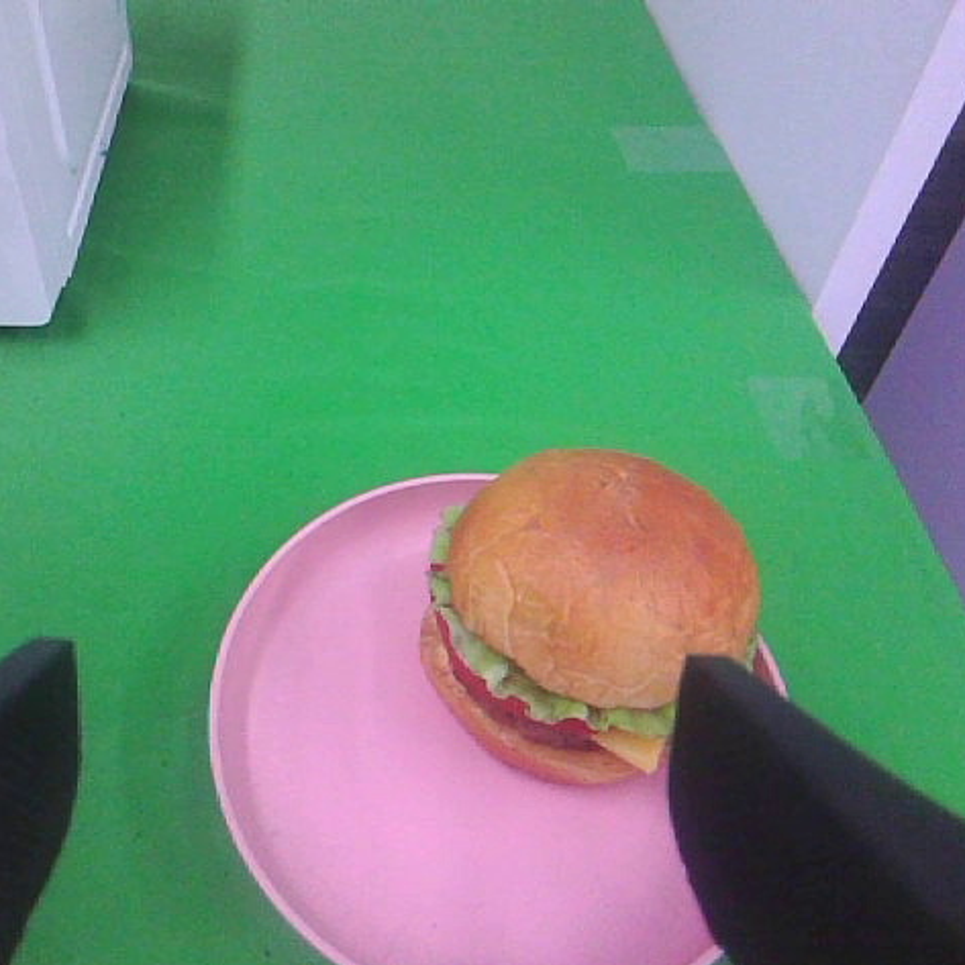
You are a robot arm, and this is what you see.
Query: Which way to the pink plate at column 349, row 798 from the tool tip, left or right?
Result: Hmm, left.
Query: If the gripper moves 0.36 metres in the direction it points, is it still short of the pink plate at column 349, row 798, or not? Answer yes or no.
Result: no
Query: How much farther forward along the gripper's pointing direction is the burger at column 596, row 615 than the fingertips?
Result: 0.180 metres.
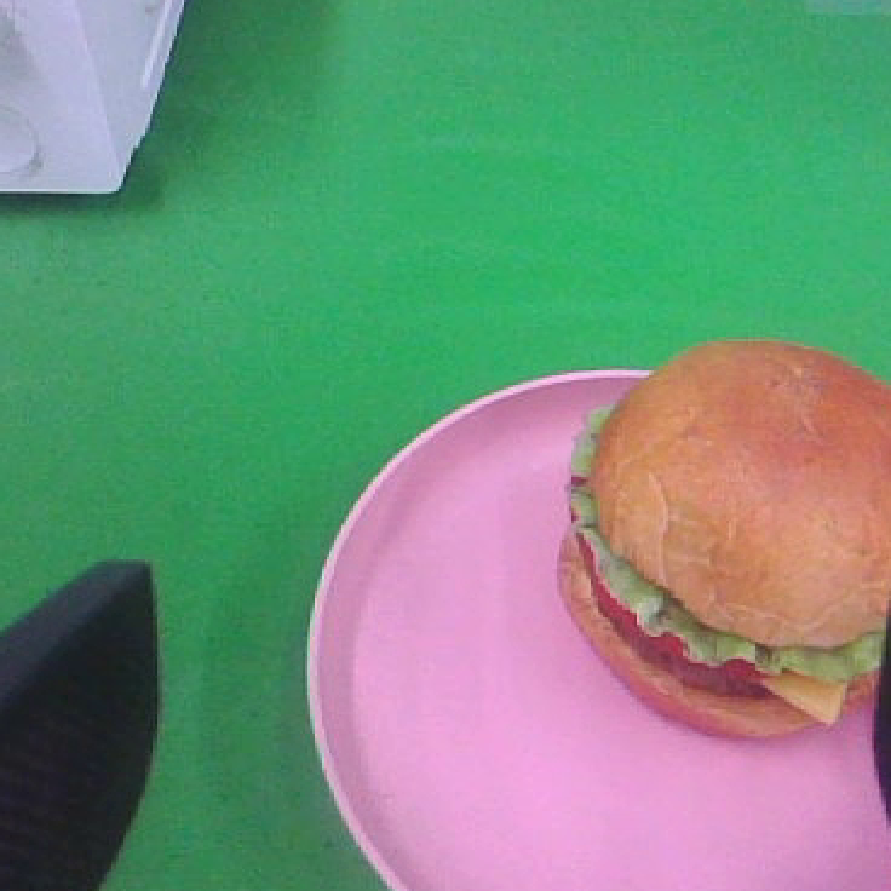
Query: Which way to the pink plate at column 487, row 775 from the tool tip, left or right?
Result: Hmm, left.
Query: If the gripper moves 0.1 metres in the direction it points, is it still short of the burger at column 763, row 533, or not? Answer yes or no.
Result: yes
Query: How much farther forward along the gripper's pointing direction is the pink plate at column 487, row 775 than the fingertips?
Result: 0.189 metres.
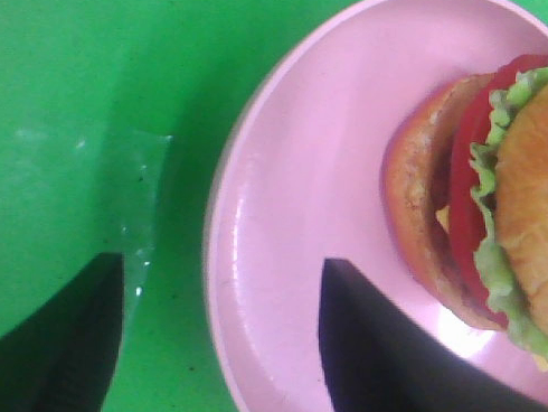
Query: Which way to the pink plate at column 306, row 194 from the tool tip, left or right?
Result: Hmm, right.
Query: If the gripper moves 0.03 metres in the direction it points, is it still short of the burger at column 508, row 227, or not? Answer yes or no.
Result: yes
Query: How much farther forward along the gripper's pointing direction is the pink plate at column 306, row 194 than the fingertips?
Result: 0.106 metres.
